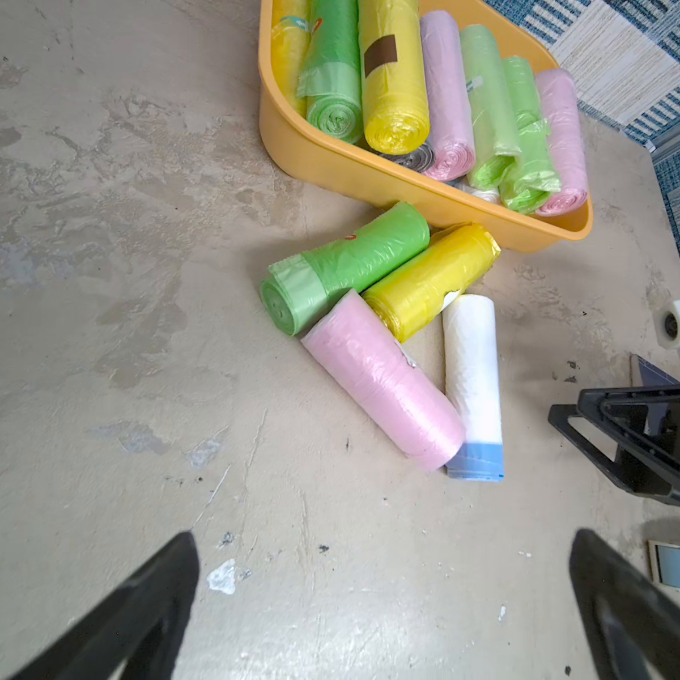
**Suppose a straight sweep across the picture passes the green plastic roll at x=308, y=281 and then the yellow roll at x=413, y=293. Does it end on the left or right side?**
Right

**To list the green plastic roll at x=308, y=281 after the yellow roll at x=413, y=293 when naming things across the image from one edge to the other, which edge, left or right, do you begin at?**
Right

